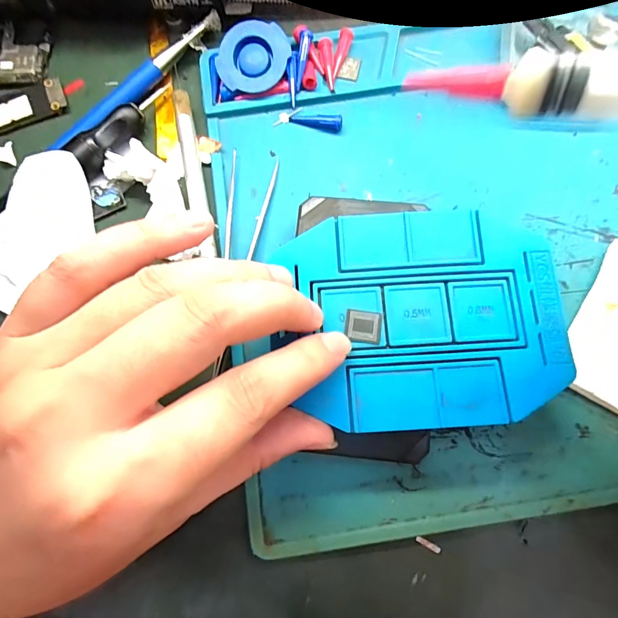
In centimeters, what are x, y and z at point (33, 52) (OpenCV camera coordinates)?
(-15.1, -14.0, 20.6)

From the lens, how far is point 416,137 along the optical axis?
192mm

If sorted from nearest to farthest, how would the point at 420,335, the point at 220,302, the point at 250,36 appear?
the point at 220,302 < the point at 420,335 < the point at 250,36

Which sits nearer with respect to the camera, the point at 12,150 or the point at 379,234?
the point at 379,234

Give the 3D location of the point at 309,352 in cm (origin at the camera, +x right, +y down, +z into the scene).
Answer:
(0.0, 1.5, 12.7)

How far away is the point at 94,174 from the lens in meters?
0.186

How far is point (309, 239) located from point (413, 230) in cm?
4.3

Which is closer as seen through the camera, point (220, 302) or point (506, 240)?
point (220, 302)

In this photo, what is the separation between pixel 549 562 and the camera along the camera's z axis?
0.497 feet

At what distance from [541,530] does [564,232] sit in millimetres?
132

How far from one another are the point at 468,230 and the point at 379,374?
0.231 feet

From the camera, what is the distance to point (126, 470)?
89mm

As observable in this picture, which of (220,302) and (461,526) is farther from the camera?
(461,526)

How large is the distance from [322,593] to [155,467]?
10.3 centimetres

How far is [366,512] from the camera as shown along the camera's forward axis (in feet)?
0.505

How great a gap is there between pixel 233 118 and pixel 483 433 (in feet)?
0.635

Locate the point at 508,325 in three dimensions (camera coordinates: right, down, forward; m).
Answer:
(0.079, 0.007, 0.150)

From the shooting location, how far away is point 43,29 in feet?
0.686

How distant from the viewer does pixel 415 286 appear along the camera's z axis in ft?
0.502

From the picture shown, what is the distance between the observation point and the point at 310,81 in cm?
19.1

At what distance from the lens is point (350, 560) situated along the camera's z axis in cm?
15.1

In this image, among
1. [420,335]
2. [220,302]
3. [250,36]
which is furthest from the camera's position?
[250,36]

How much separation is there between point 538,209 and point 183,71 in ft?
0.648
